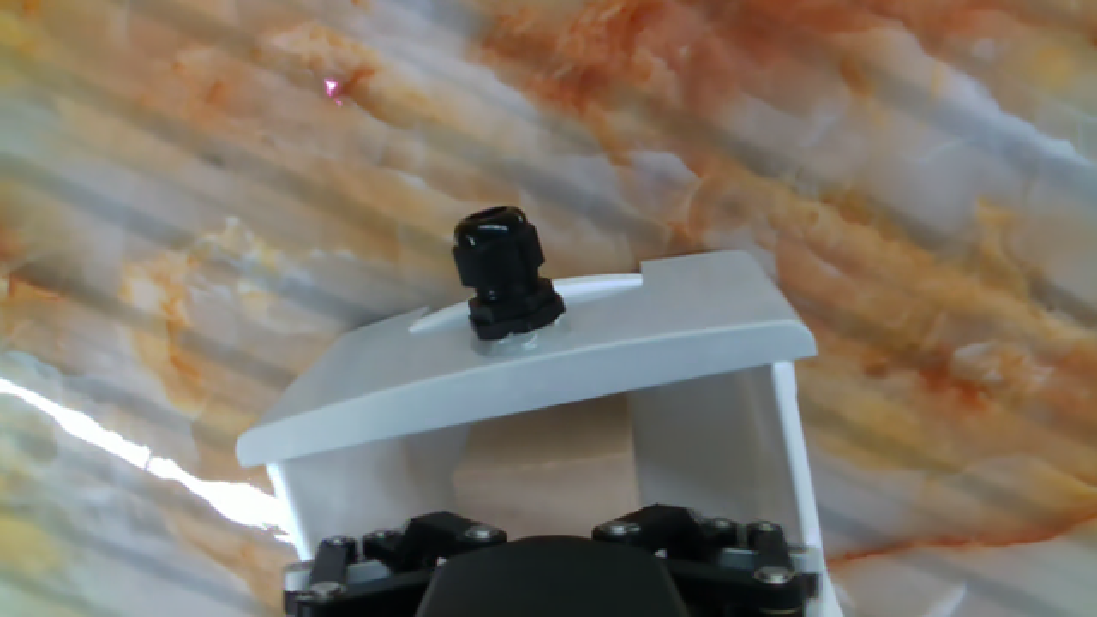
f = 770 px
- With the gripper opened to 40mm, will the black knob seen at x=516, y=305 fit between the fingers? (Y/N)
= Y
- How long is the black knob seen at x=516, y=305 from one end to the other, in mm? Number only.
= 35
- What's the depth of the black knob seen at x=516, y=305 in this frame, in mm? Number only.
= 219
